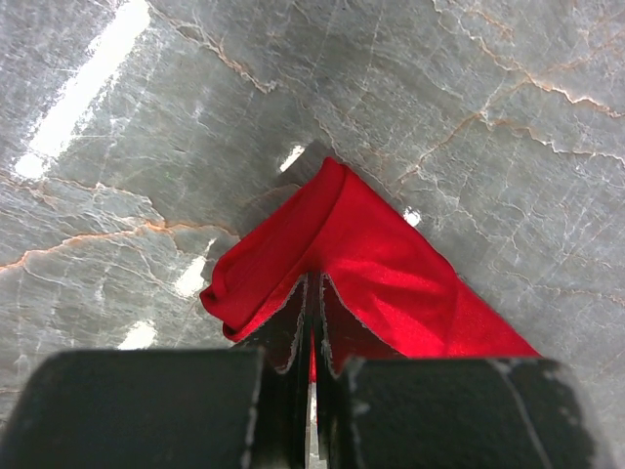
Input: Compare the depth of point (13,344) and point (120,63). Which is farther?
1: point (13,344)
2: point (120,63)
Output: 1
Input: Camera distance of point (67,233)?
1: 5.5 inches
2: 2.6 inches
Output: 1
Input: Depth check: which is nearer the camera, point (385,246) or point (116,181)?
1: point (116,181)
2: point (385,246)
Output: 1
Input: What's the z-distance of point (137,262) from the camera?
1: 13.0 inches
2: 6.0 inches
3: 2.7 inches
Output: 2
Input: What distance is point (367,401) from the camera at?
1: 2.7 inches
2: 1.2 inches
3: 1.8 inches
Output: 2
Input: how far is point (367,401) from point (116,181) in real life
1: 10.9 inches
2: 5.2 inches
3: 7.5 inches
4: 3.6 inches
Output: 2
